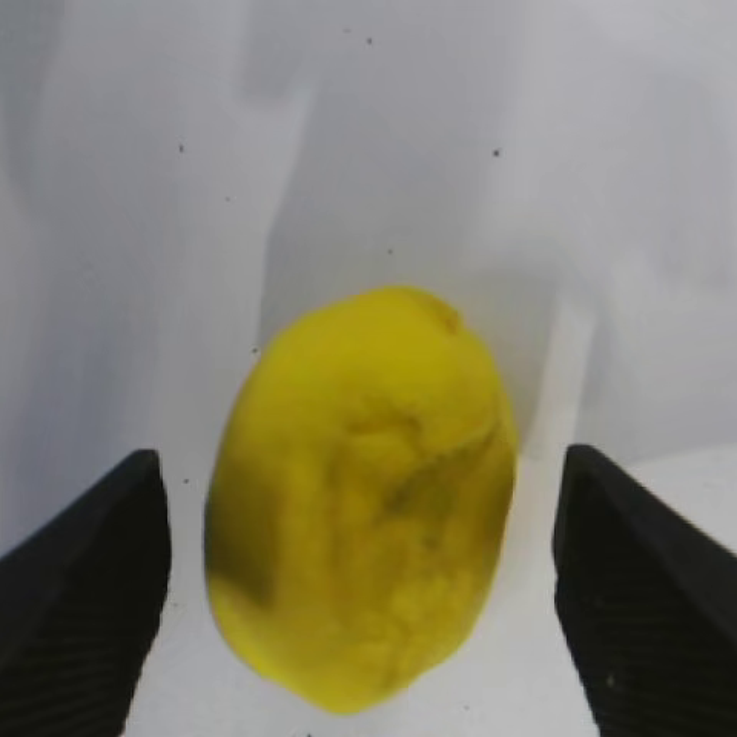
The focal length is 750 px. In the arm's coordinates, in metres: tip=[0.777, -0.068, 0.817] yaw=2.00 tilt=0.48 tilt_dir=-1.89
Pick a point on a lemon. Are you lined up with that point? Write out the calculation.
Lemon: pixel (360, 492)
Going straight down, the gripper lands at: (355, 498)
Offset right in the image ≈ 0.003 m
Offset up in the image ≈ 0.004 m
Image right, in the arm's axes = (cos(yaw), sin(yaw)) = (cos(2.00), sin(2.00)) = (-0.416, 0.909)
Image up, in the arm's axes = (-sin(yaw), cos(yaw)) = (-0.909, -0.416)
Move = offset right × image right + offset up × image up = 0.003 × (-0.416, 0.909) + 0.004 × (-0.909, -0.416) = (-0.005, 0.001) m
Target = tip + move = (0.777, -0.068) + (-0.005, 0.001) = (0.772, -0.067) m
Length of the move = √((-0.005)² + 0.001²) = 0.005 m
Lined up (within 0.02 m)? 0.005 < 0.02, so yes
